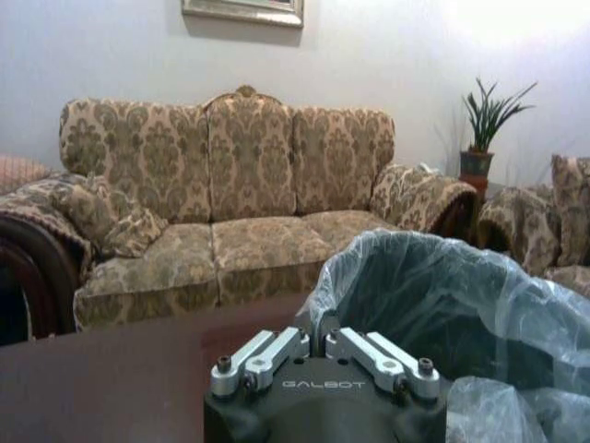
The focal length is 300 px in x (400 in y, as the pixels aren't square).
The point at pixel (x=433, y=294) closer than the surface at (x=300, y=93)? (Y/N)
Y

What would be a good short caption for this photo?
Robot gripper in a living room

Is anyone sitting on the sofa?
No, the sofa has nobody on it.

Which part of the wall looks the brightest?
The upper right part of the wall is brightest, with a washed-out glow.

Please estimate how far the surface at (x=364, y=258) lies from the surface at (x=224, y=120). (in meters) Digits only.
1.68

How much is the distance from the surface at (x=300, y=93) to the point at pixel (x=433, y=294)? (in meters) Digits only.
2.08

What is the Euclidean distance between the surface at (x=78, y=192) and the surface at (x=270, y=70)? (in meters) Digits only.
1.35

